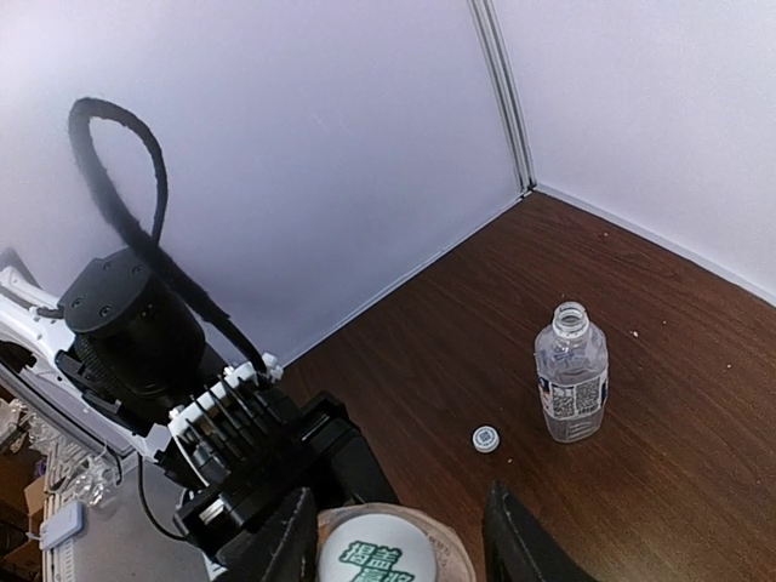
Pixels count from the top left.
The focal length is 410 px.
If you cut the picture in two and binned the half without the bottle at [572, 357], which half, left or right, did you bin? left
If a fog effect that thickens with distance were added to this image, which of the white cap at [372, 545] or the bottle at [572, 357] would look more washed out? the bottle
In a horizontally flipped copy of this image, which side of the white cap at [372, 545] would the bottle at [572, 357] be on, left or right? left
